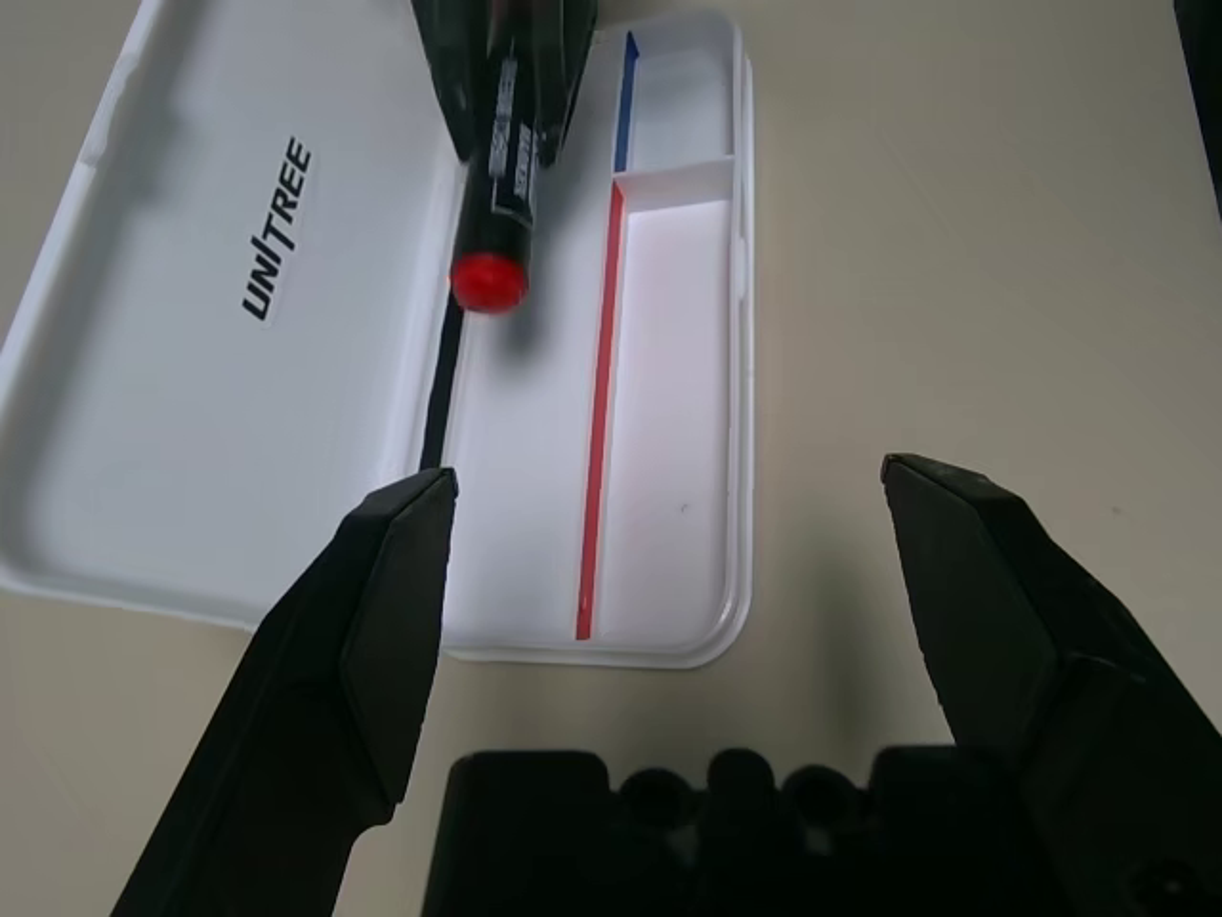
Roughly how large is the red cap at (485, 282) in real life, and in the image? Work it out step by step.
Actual span ≈ 1.8 cm
Edge pixels: (451, 282), (526, 282)
Span in the image = 526 - 451 = 75 px
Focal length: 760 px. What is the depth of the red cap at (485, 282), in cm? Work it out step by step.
Depth = focal length * actual span / span in the image = 760 * 1.8 / 75 = 18.2 cm
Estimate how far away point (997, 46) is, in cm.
22.1
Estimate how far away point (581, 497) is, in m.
0.20
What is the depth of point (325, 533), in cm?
18.5
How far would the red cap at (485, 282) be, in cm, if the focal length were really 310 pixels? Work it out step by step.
Depth = focal length * actual span / span in the image = 310 * 1.8 / 75 = 7.4 cm
